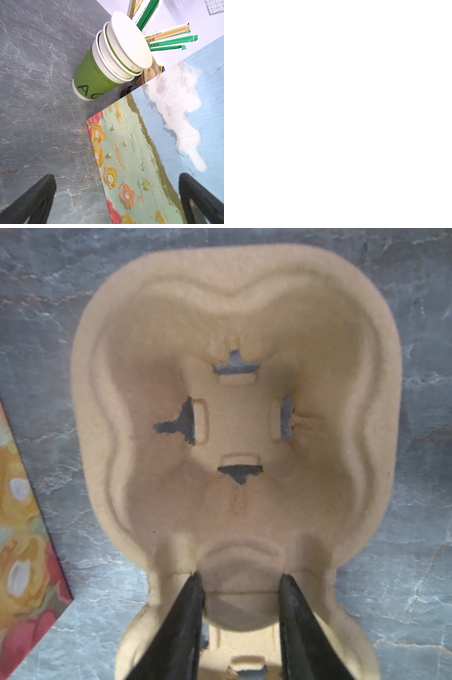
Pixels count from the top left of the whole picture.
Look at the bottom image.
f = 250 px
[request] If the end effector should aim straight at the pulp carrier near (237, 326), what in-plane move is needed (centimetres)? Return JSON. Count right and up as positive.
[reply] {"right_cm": 0.1, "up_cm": 8.2}
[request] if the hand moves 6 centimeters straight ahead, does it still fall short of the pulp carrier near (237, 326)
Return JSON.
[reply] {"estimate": false}
